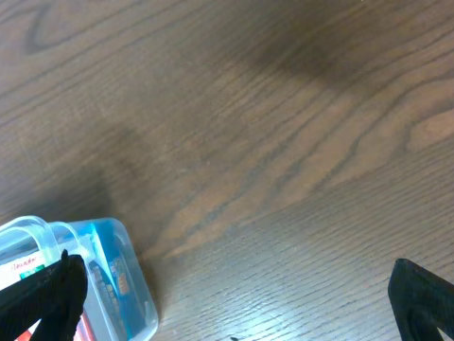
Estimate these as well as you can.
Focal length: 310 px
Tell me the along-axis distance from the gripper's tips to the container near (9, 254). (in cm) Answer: 10.2 cm
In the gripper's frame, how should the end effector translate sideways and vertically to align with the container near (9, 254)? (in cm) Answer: left by 16.6 cm, down by 7.7 cm
